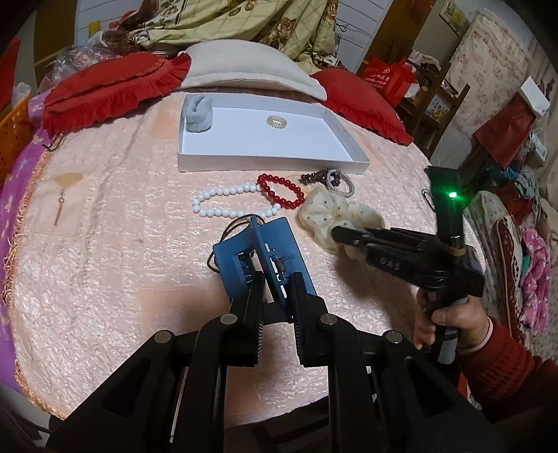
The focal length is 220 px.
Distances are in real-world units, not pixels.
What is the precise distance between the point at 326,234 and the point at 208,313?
0.164 metres

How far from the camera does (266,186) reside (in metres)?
0.279

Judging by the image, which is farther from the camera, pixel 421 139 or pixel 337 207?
pixel 421 139

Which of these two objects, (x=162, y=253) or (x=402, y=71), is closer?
(x=162, y=253)

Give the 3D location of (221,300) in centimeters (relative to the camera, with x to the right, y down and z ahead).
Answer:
(-5.4, 7.2, 20.0)

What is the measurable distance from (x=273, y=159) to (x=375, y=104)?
482mm

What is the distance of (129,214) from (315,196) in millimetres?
238

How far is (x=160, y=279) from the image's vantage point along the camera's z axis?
19.1 centimetres

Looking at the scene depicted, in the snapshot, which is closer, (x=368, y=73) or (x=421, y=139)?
(x=368, y=73)

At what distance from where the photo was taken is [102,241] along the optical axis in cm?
18.8

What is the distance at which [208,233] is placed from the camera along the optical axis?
0.236m

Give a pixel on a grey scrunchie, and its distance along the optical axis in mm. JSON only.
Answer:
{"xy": [198, 113], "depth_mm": 298}

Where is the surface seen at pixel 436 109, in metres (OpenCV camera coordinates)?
(1.042, -0.773, 0.941)

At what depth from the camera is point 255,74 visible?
0.418 meters

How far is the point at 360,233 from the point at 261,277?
0.149 metres

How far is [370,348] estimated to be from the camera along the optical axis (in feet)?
0.206

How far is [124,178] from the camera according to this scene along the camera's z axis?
23.7 cm

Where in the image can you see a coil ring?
[276,121]

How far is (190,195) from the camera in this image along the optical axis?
257 millimetres
